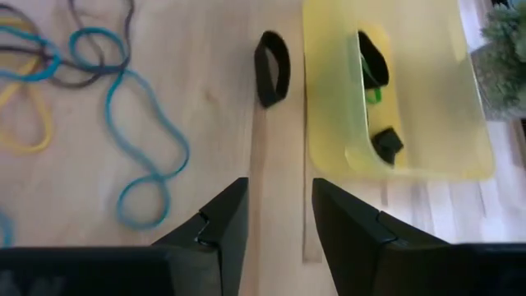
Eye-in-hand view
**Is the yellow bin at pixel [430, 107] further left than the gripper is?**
Nope

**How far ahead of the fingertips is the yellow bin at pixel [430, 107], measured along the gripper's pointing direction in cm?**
About 14.4 cm

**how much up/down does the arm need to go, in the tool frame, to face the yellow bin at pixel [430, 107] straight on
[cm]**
0.4 cm up

